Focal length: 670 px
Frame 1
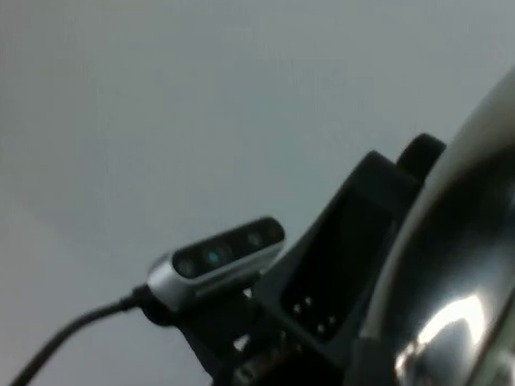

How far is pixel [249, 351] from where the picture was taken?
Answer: Pixel [249, 351] sits about 24.9 centimetres away.
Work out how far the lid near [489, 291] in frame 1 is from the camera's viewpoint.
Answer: Estimated at 13.3 centimetres.
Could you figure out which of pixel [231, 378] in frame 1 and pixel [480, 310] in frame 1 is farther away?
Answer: Pixel [231, 378] in frame 1, I'd say.
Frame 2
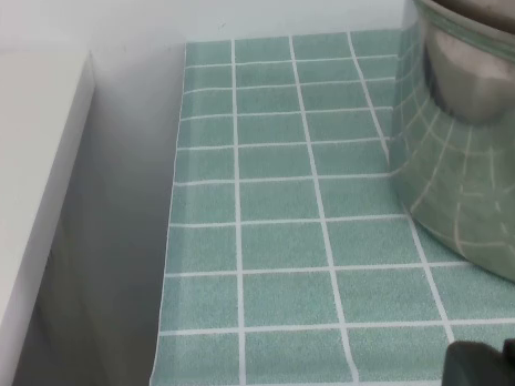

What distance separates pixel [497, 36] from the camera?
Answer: Around 27.5 centimetres.
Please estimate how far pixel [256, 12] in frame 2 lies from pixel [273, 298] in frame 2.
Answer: Best guess: 31.1 centimetres.
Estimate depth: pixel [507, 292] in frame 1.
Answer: 13.2 centimetres or so.
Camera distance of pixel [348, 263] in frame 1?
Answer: 23.8 centimetres, roughly.
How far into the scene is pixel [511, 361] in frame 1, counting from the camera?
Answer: It's about 13.1 centimetres away.
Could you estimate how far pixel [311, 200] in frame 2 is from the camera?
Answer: Pixel [311, 200] in frame 2 sits about 40.4 centimetres away.
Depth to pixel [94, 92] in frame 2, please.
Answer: Maybe 60.4 centimetres.
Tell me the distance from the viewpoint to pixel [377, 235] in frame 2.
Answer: Looks like 37.7 centimetres.
